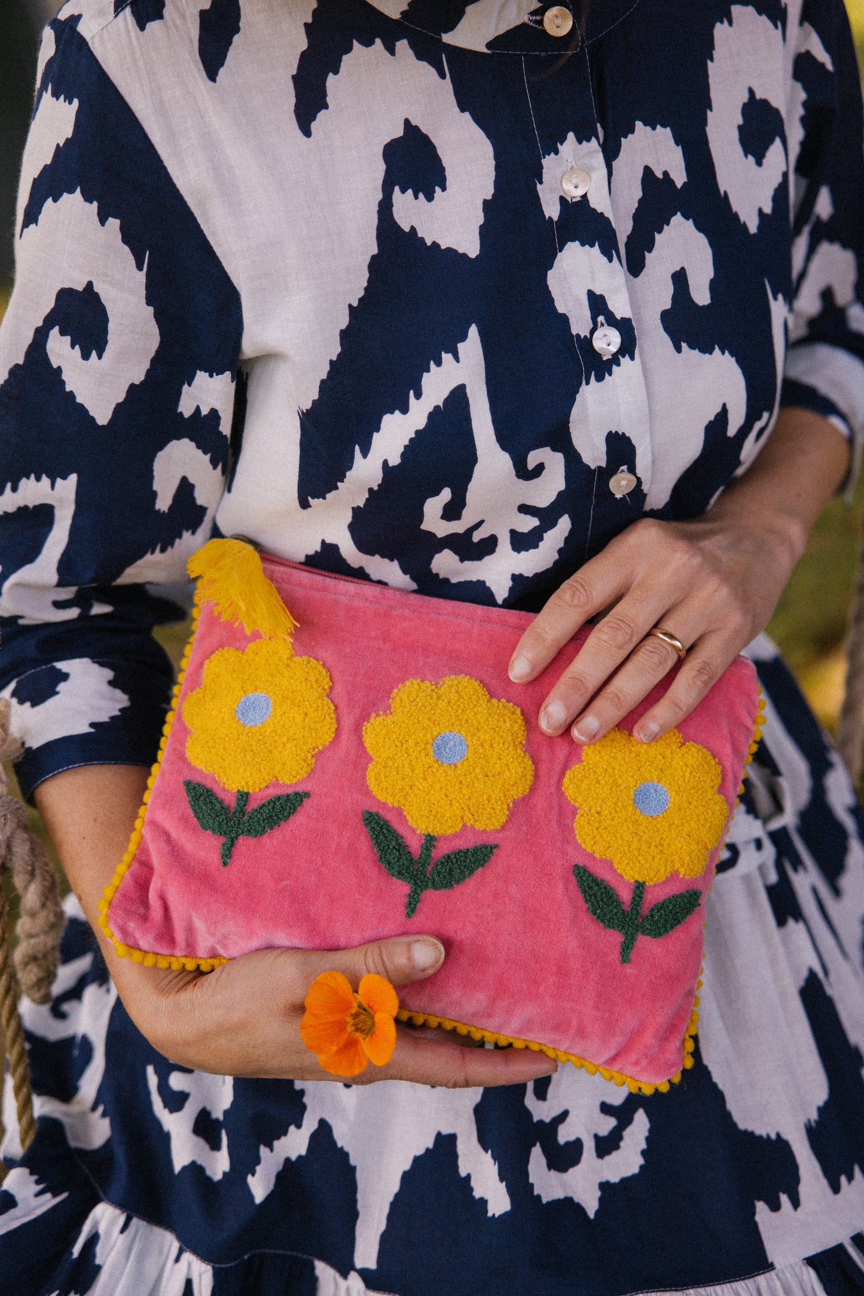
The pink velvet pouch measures 22cm across.
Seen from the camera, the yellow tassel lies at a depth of 45cm.
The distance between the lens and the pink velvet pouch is 43cm.
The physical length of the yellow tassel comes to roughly 5cm.
